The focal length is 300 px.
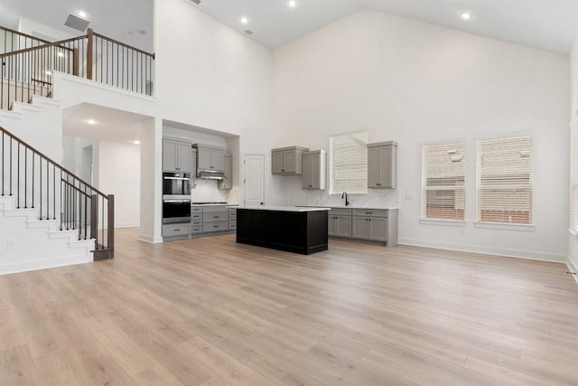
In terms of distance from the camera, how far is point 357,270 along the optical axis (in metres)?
4.43

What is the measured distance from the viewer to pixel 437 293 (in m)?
3.41

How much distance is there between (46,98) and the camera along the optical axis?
5441mm

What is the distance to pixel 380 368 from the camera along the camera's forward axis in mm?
1913

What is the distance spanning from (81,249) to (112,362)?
144 inches

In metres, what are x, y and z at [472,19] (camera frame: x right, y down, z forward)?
(3.31, -3.12, 5.31)

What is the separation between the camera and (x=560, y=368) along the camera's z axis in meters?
1.93

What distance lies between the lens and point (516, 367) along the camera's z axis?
1.94m

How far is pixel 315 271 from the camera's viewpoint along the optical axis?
4348 mm

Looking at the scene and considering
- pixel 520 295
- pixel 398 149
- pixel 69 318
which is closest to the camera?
pixel 69 318

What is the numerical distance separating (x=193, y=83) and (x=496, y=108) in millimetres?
6907

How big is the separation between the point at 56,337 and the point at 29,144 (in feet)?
15.0

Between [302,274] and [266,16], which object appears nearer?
[302,274]

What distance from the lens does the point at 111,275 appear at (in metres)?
4.11

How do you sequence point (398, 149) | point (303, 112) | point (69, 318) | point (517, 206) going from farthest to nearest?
1. point (303, 112)
2. point (398, 149)
3. point (517, 206)
4. point (69, 318)

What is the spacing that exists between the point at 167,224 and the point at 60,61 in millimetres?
6983

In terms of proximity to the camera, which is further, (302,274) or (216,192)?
(216,192)

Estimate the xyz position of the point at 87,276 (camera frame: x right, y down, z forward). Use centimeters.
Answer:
(-278, 114, 406)

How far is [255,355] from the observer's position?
6.75 ft

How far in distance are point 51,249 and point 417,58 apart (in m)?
7.98

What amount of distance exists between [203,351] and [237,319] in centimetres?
57

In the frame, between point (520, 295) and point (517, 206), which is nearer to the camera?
point (520, 295)

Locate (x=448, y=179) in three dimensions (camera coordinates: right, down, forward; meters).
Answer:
(3.42, -0.29, 6.34)
